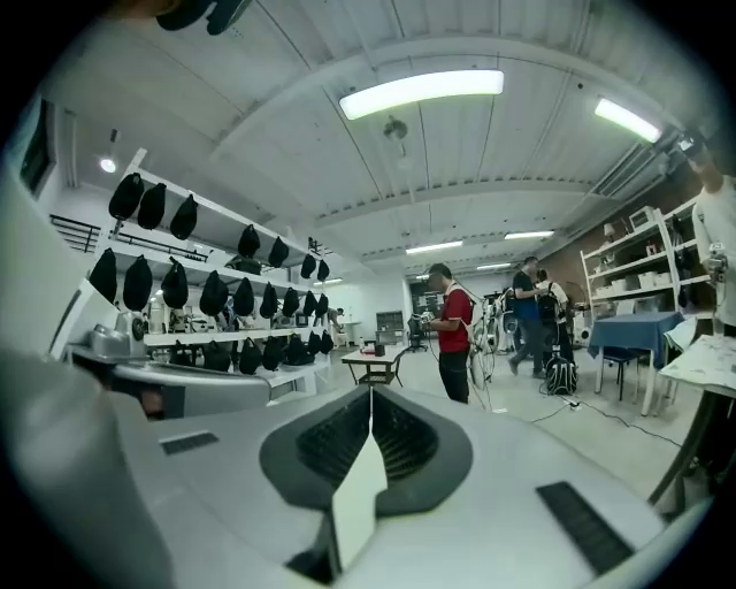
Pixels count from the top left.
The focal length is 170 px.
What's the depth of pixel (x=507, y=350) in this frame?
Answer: From the lens, pixel (x=507, y=350) is about 327 centimetres away.
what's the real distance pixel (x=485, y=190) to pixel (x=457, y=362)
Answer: The Euclidean distance from pixel (x=485, y=190) to pixel (x=457, y=362) measures 242 centimetres.
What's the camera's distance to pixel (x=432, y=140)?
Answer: The camera sees pixel (x=432, y=140) at a depth of 147 centimetres.
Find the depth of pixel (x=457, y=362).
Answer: The distance between the lens and pixel (x=457, y=362) is 136 centimetres.
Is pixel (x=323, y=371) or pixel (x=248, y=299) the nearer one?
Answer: In the depth comparison of pixel (x=323, y=371) and pixel (x=248, y=299), the closer one is pixel (x=248, y=299).
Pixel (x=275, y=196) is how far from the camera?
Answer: In camera coordinates, pixel (x=275, y=196) has a depth of 210 centimetres.
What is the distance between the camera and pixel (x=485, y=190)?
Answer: The camera is separated from pixel (x=485, y=190) by 202 centimetres.
